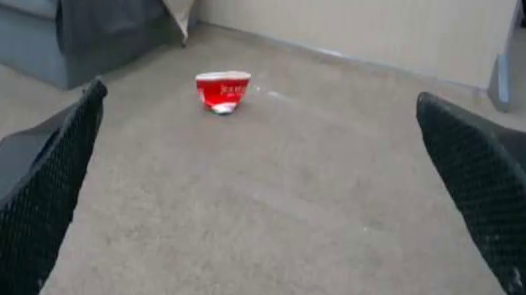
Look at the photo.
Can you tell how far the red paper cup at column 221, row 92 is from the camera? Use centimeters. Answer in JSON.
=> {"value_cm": 103.0}
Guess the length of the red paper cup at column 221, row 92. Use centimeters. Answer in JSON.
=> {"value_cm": 13.0}
